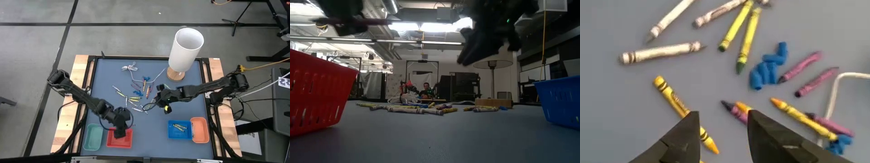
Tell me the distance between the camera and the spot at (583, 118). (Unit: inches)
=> about 6.6 inches
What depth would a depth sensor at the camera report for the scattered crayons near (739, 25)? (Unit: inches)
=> about 10.4 inches
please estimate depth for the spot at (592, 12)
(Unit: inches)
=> about 7.7 inches
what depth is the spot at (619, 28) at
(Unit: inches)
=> about 8.0 inches
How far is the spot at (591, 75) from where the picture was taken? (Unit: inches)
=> about 7.1 inches
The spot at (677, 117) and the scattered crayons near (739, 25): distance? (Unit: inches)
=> about 5.1 inches
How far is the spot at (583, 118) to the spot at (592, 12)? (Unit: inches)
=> about 3.8 inches
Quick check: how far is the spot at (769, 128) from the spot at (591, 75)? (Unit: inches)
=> about 6.4 inches
